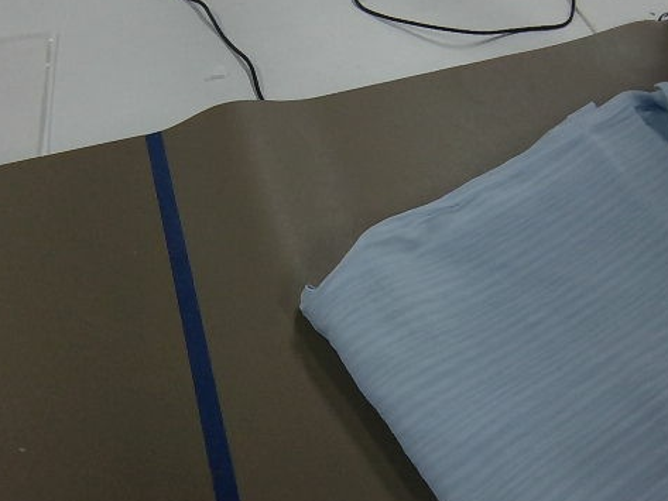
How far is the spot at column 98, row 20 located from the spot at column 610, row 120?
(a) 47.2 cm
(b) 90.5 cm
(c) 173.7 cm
a
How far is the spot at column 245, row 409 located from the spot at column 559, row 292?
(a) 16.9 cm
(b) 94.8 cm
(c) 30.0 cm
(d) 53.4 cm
a
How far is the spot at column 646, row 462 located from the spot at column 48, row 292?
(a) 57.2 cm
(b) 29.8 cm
b
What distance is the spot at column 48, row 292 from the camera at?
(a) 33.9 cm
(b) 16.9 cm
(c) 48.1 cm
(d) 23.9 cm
a
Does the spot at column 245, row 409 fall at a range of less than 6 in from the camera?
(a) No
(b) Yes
a
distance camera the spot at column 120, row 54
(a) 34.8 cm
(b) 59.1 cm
b
